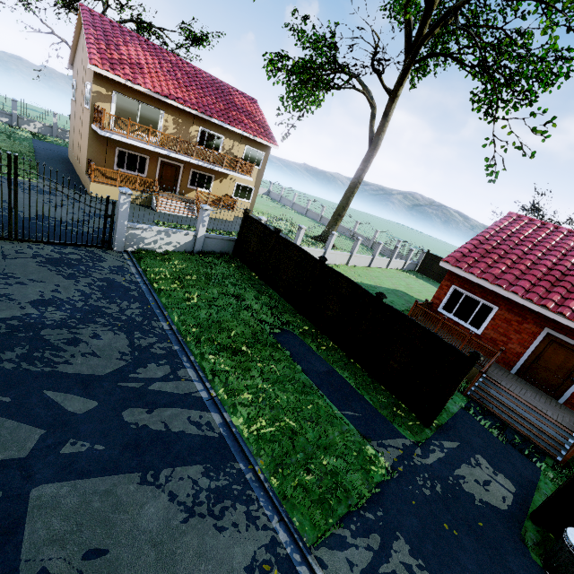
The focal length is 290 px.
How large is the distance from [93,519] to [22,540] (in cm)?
75

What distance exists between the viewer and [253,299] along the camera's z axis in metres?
11.6

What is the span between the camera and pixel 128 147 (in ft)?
61.9

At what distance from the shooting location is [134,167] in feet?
64.5

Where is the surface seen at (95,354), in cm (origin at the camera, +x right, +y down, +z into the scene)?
(-446, 158, 668)

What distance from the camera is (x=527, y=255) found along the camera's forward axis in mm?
12820

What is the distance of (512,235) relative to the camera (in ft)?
46.1

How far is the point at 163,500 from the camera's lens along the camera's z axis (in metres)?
4.57

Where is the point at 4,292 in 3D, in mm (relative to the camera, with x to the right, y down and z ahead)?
(-7348, 151, 7453)

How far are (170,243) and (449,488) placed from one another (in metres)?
13.1

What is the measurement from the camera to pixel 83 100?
61.2ft

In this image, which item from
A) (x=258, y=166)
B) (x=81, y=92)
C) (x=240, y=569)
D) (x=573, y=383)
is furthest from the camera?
(x=258, y=166)

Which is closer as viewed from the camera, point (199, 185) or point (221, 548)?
point (221, 548)

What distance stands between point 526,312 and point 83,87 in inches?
1089

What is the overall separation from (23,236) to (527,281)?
19.0 metres

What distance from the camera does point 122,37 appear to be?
18.7 m

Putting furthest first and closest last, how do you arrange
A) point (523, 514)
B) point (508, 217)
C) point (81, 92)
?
point (81, 92) → point (508, 217) → point (523, 514)

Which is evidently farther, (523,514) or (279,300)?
(279,300)

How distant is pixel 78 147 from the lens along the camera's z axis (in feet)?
66.9

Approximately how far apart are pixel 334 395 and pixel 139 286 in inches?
292

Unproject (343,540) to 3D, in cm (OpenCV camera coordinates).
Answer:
(97, 433, 490)

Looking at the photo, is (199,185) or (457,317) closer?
(457,317)

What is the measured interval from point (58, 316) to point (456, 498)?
10431 mm
